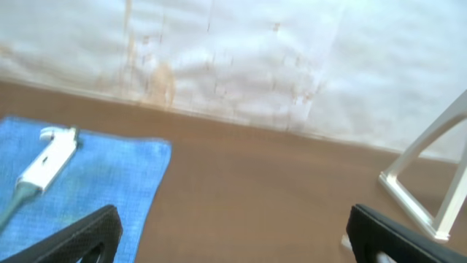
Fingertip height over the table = 18.4 centimeters
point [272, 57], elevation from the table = 18.3 centimeters
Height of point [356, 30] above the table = 28.4 centimeters
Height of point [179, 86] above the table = 6.7 centimeters
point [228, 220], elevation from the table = 0.0 centimeters
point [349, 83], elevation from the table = 16.2 centimeters
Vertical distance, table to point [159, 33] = 18.1 centimeters
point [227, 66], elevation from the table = 13.9 centimeters
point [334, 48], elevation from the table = 23.4 centimeters
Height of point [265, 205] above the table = 0.0 centimeters
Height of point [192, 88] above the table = 6.8 centimeters
